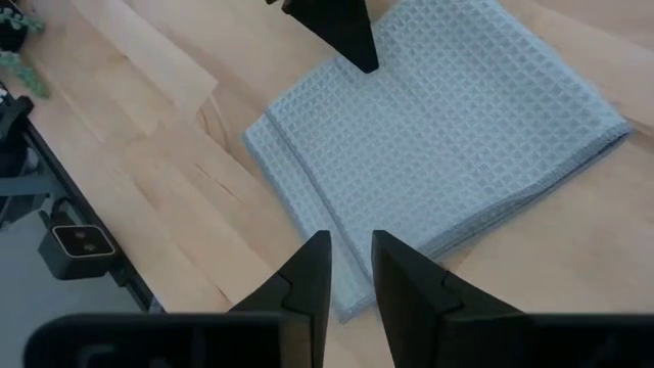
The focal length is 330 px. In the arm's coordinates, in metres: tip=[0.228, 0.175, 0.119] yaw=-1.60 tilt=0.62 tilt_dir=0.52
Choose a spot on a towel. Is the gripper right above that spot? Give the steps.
Towel: at (439, 133)
Where the gripper would land: (408, 241)
Error right in the picture: about 0.024 m
Error up in the picture: about 0.077 m
Picture right, in the arm's axes = (cos(yaw), sin(yaw)) = (cos(-1.60), sin(-1.60)) = (-0.029, -1.000)
Picture up, in the arm's axes = (-sin(yaw), cos(yaw)) = (1.000, -0.029)
Move = error right * picture right + error up * picture up = 0.024 * (-0.029, -1.000) + 0.077 * (1.000, -0.029) = (0.076, -0.026) m
Target = tip + move = (0.228, 0.175) + (0.076, -0.026) = (0.304, 0.149) m
Length of the move = sqrt(0.076^2 + (-0.026)^2) = 0.080 m
Lined up (within 0.02 m)? 0.080 >= 0.02, so no
